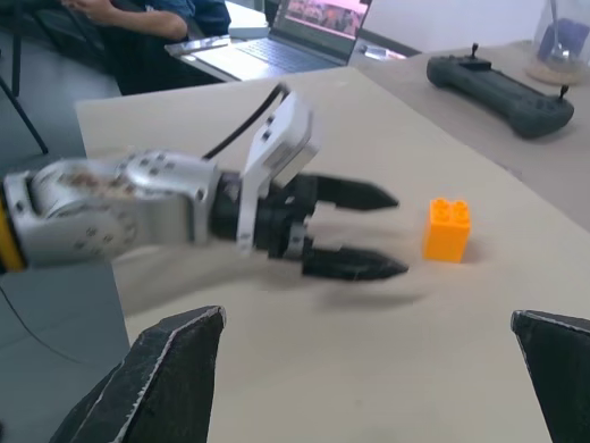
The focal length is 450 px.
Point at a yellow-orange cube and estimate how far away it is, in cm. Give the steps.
Location: (449, 220)
Edges: (444, 260), (451, 202)
Size in pixels = √((451 − 444)² + (260 − 202)²) = 58 px
Real size ≈ 4.6 cm
Distance = focal length × real size ÷ size in pixels = 450 × 4.6 ÷ 58 = 35.7 cm
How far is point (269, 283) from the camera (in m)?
0.334
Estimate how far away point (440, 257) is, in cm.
36.2
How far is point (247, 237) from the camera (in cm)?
30.1
